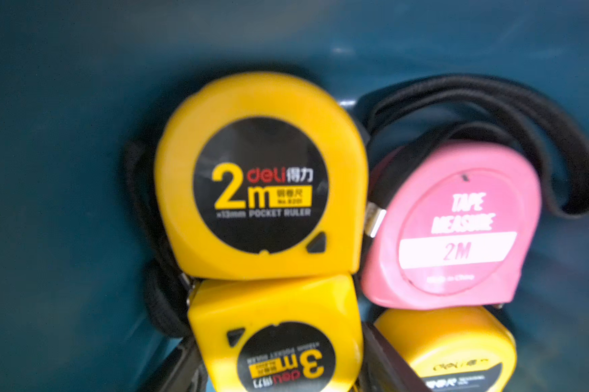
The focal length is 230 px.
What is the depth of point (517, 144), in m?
0.079
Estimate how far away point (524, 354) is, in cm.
9.2
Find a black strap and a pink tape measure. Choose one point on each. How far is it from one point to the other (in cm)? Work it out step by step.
Black strap: pixel (502, 104), depth ≈ 7.4 cm
Pink tape measure: pixel (453, 224), depth ≈ 8.0 cm
Offset in the image plane ≈ 3.9 cm
Depth offset = 8.0 - 7.4 = 0.6 cm
Total distance = √(offset in the image plane² + depth offset²) = √(3.9² + 0.6²) = 3.9 cm
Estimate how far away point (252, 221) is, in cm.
6.6
